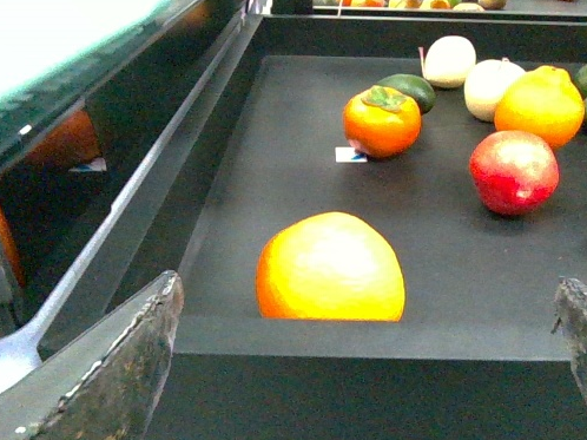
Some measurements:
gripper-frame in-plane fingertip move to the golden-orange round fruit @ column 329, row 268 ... 1 centimeter left, then 11 centimeters down
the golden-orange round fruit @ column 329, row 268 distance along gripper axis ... 14 centimeters
